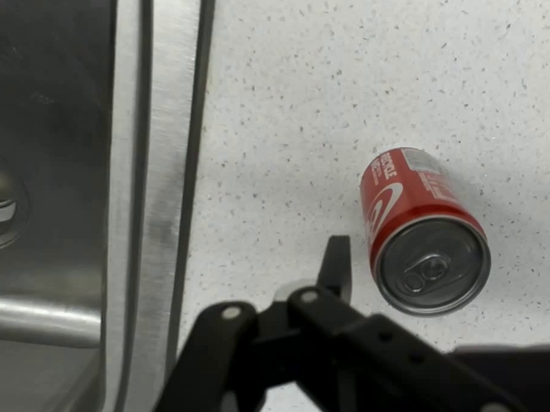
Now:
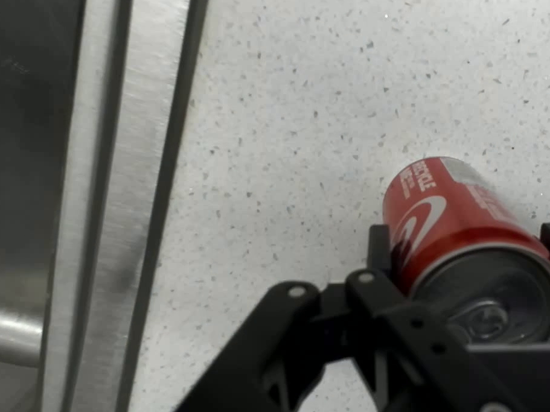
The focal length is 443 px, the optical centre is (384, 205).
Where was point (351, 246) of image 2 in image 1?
[339, 228]
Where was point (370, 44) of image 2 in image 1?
[339, 72]
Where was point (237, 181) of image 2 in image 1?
[245, 186]
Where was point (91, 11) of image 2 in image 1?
[123, 68]
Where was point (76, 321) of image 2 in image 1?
[130, 304]
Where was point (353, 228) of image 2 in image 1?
[339, 215]
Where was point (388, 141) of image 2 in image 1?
[360, 145]
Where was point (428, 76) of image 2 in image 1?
[387, 92]
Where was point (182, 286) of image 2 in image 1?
[209, 271]
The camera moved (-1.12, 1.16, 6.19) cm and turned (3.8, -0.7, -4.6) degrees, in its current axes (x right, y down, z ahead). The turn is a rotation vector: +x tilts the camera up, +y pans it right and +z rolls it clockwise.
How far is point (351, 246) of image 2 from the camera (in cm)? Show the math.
In image 1: (339, 228)
Lens distortion: small
With the camera's turn undone = (339, 228) rotated by (-3.8, 0.7, 4.6) degrees = (341, 254)
Shift in x = 341 - 351 = -10 px
Pixels from centre = 341 - 384 = -43 px
Depth = (focal length * move right - pixels from centre * move ahead) / shift = (443 * (-1.12) - (-43) * 6.19) / (-10) = (-496.16 - (-266.17)) / (-10) = -229.99 / (-10) = 23.0 cm
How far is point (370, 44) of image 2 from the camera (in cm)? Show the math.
In image 1: (339, 72)
Lens distortion: small
With the camera's turn undone = (339, 72) rotated by (-3.8, 0.7, 4.6) degrees = (355, 101)
Shift in y = 101 - 44 = 57 px
Pixels from centre = 101 - 205 = -104 px
Depth = (focal length * move down - pixels from centre * move ahead) / shift = (443 * 1.16 - (-104) * 6.19) / 57 = (513.88 - (-643.76)) / 57 = 1157.64 / 57 = 20.3 cm
